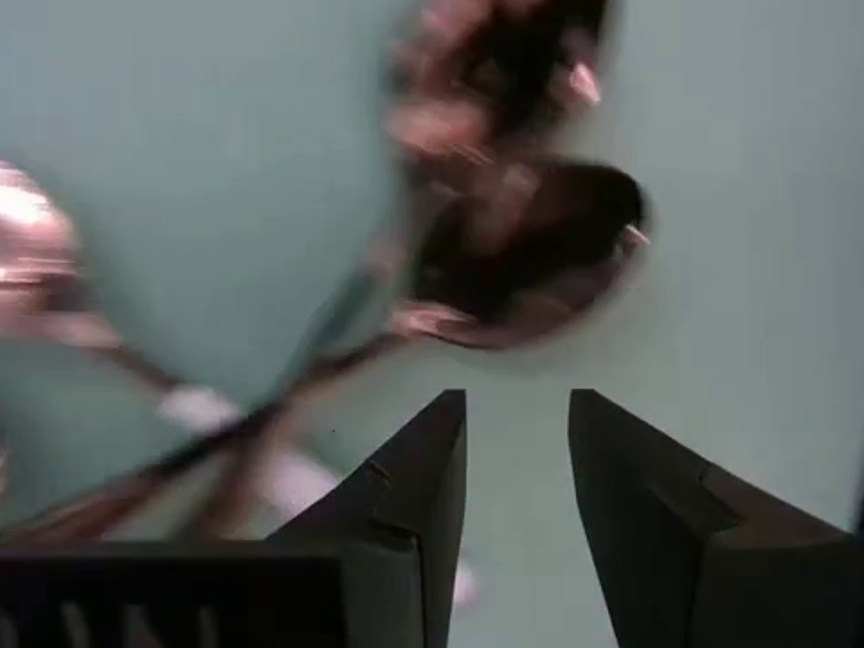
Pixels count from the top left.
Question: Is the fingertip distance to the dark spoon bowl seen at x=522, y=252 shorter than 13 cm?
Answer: yep

